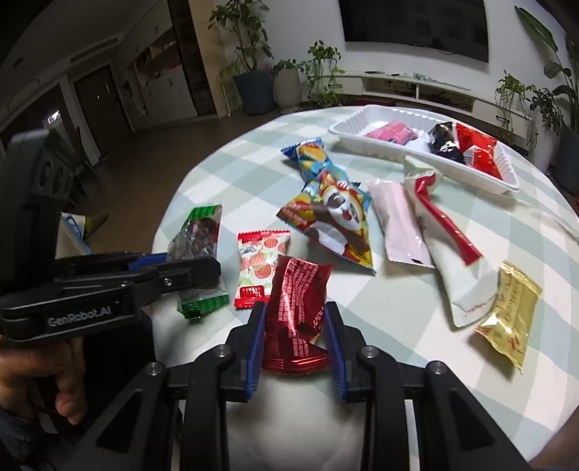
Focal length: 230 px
### I'd like to know how much farther the point at (x=209, y=102) is than the point at (x=244, y=140) from where the camera is. Give it in feet. Round it.
Around 7 feet, I think.

### How far into the scene is the point at (x=180, y=172), counting from the camera? Give it in feet. Round it.
5 feet from the camera.

### The point at (x=106, y=185) is further than the point at (x=461, y=91) by how much? Give it in feet. Round it.
About 3 feet further away.

### Depth reading at the point at (x=357, y=94)? Give it in feet. Round it.
Estimated at 6 feet.

